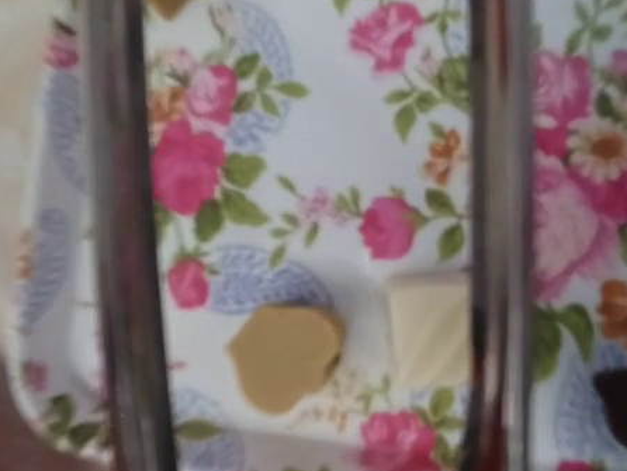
The scene depth at the spot at column 257, row 173 is 7.2 inches.
The camera is separated from the spot at column 537, row 186 by 6.7 inches.
The spot at column 347, row 355 appears at a camera distance of 6.9 inches.
From the lens, the spot at column 373, row 329 is about 6.9 inches away.
The spot at column 442, row 225 appears at a camera distance of 6.8 inches.
